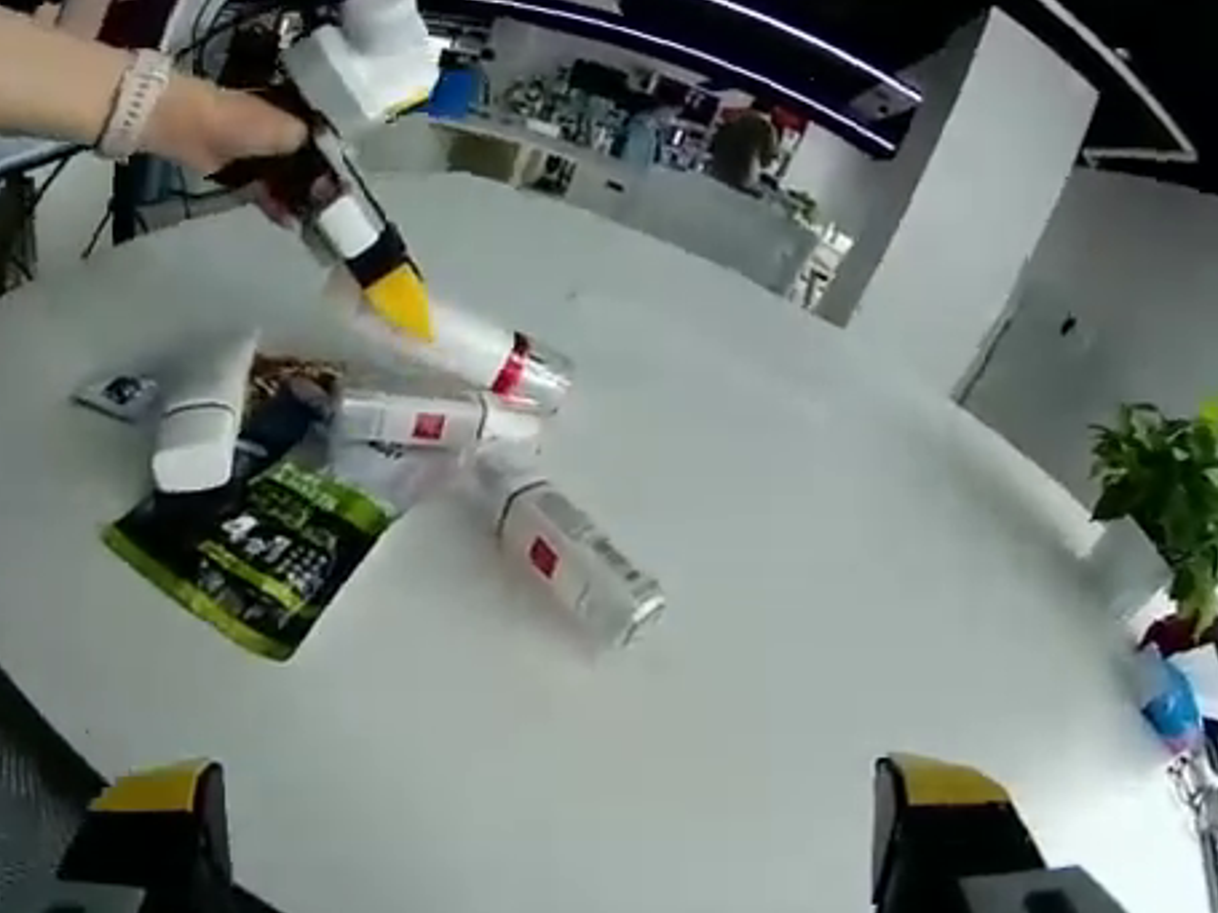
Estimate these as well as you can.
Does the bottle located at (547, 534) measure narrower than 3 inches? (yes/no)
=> Yes.
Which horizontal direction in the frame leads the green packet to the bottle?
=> Right.
